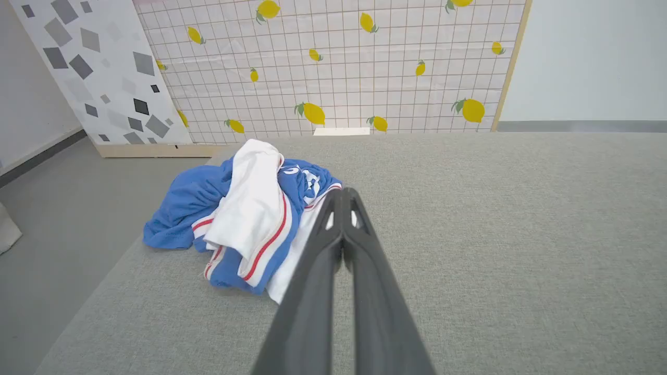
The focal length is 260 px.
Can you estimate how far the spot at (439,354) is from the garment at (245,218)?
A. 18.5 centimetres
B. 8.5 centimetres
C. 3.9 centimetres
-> A.
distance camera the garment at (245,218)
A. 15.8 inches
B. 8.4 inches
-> B.
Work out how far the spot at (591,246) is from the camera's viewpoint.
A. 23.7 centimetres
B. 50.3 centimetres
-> A.
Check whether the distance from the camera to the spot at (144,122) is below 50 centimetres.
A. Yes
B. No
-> B.
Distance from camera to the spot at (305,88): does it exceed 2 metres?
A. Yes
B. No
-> B.
